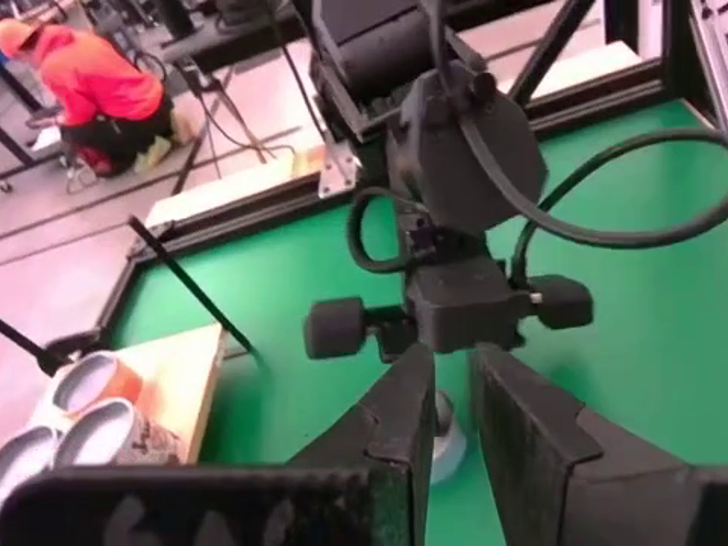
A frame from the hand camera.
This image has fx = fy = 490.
From the viewpoint of this photo, the surface at (149, 105) is 314.3 centimeters away.
From the viewpoint of this photo, the surface at (410, 278) is 29.7 centimeters away.
From the viewpoint of this photo, the surface at (455, 299) is 25.4 centimeters away.
